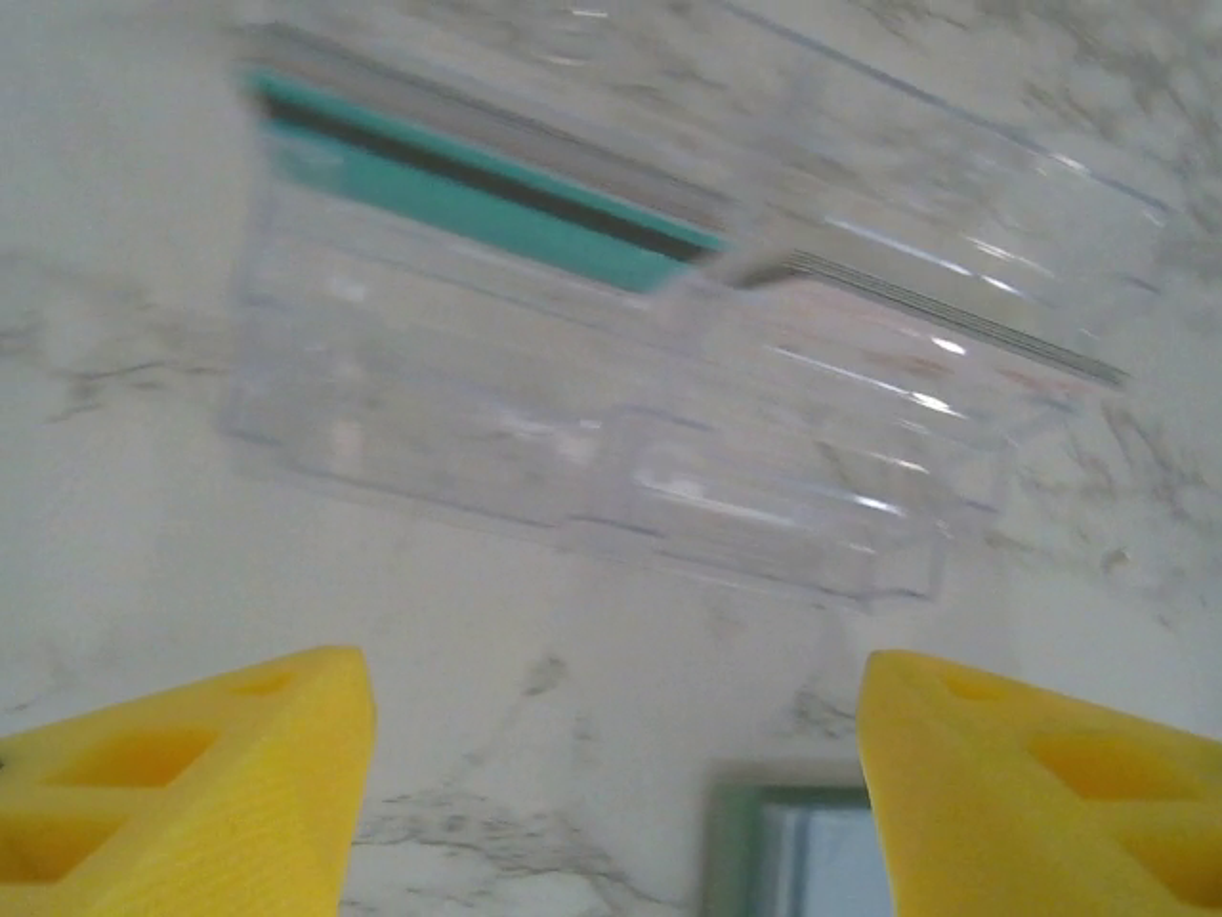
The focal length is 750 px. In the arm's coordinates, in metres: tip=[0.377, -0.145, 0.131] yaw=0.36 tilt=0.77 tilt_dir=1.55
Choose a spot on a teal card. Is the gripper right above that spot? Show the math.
Teal card: at (440, 197)
Going straight down, the gripper lands at: (471, 635)
Error right in the picture ≈ -0.021 m
Error up in the picture ≈ 0.091 m
Picture right, in the arm's axes = (cos(yaw), sin(yaw)) = (cos(0.36), sin(0.36)) = (0.936, 0.352)
Picture up, in the arm's axes = (-sin(yaw), cos(yaw)) = (-0.352, 0.936)
Move = error right * picture right + error up * picture up = -0.021 * (0.936, 0.352) + 0.091 * (-0.352, 0.936) = (-0.052, 0.078) m
Goal = tip + move = (0.377, -0.145) + (-0.052, 0.078) = (0.325, -0.067) m
Distance to move = sqrt((-0.052)^2 + 0.078^2) = 0.094 m
Lined up (within 0.02 m)? 0.094 >= 0.02, so no
